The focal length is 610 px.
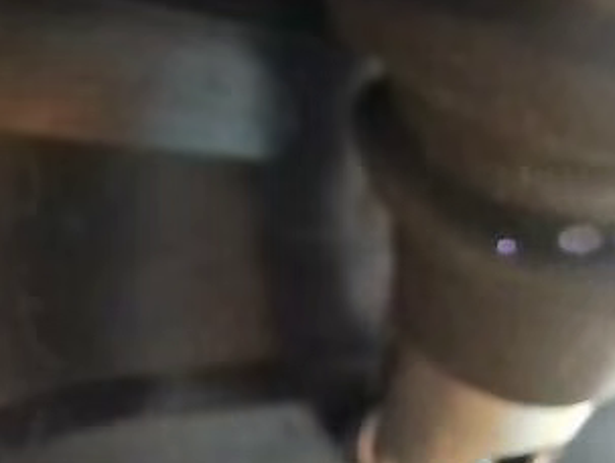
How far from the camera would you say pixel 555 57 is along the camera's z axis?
2.45 inches

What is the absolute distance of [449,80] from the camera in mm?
67

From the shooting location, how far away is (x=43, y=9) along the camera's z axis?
98 mm

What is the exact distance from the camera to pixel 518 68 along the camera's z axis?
64 mm

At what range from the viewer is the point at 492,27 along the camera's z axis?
0.06 m

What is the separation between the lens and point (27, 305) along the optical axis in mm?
95

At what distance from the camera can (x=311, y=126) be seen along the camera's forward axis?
114 millimetres

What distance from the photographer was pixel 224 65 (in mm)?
109
